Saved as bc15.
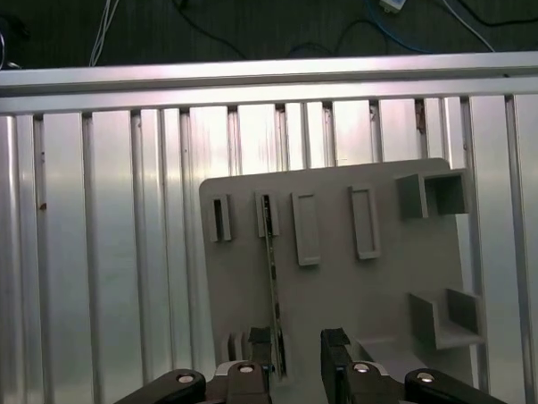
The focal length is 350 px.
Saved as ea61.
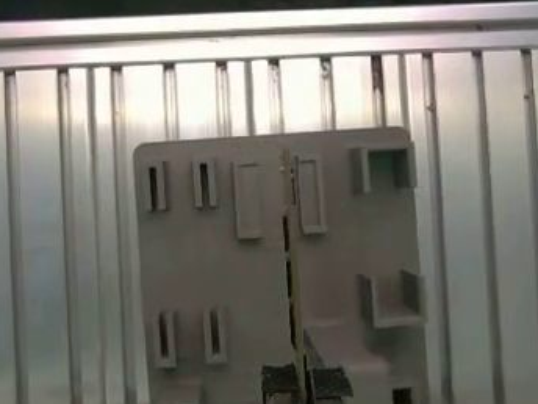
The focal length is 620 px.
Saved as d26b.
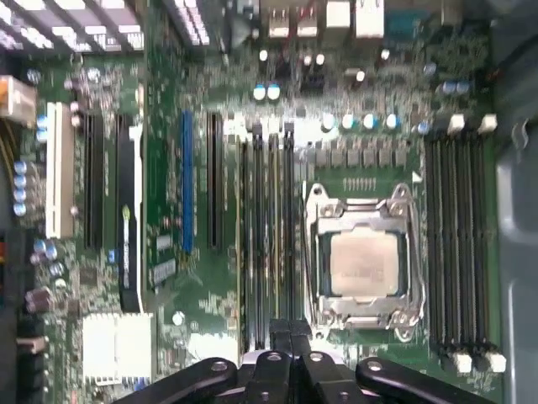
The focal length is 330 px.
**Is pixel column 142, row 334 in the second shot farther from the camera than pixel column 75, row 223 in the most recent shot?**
Yes.

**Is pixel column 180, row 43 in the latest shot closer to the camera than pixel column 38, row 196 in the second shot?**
Yes.

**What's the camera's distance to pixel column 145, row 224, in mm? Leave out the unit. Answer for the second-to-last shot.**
458

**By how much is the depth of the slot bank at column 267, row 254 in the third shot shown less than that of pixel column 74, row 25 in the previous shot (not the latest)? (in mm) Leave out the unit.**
239

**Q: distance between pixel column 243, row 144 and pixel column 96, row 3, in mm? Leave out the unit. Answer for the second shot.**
978

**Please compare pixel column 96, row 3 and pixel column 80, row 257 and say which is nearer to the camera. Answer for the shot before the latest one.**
pixel column 80, row 257

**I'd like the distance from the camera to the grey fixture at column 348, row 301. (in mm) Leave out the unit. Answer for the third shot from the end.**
281

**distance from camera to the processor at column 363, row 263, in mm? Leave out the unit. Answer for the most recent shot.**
212

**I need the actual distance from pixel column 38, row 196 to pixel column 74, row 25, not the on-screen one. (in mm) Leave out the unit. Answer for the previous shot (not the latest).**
131

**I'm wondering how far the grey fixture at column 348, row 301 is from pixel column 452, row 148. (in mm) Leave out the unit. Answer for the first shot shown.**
158

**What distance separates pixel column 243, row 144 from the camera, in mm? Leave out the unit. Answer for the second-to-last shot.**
459

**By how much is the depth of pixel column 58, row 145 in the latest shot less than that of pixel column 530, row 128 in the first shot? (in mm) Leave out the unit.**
89

